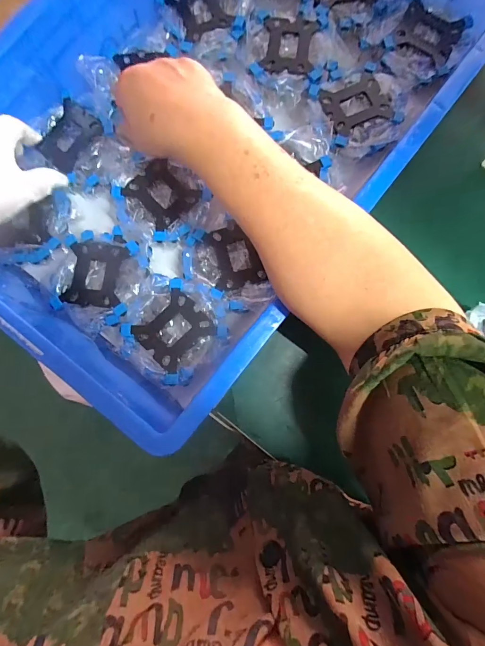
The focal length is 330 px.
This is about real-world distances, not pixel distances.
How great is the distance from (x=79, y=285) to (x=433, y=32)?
52.7cm

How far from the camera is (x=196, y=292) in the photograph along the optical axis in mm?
372

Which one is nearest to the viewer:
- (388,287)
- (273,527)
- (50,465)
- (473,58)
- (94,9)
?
(388,287)

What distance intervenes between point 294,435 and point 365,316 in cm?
17.1

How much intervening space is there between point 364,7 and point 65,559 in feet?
2.19

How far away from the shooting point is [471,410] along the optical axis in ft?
0.62

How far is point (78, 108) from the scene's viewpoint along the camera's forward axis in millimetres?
395

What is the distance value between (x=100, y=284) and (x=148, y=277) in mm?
57

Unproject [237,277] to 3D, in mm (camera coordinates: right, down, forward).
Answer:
(-6, -52, 376)

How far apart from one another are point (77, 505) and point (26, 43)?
4.197ft

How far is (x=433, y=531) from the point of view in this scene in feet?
0.58

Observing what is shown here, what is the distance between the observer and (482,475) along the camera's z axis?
17.0 cm

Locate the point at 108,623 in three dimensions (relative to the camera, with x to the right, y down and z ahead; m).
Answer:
(-0.082, 0.184, 0.204)

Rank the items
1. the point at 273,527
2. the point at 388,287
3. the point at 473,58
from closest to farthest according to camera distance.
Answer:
1. the point at 388,287
2. the point at 273,527
3. the point at 473,58

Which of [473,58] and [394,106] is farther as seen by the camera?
[394,106]

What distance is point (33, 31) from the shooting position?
351mm

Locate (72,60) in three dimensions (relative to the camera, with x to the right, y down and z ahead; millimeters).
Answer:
(-202, -312, 394)

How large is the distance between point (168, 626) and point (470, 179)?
1.728 ft

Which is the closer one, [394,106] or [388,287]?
[388,287]

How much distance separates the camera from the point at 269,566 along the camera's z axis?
241mm

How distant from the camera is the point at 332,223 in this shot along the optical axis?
24.2cm

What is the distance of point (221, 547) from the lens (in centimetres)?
27.8

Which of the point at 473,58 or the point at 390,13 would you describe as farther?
the point at 390,13
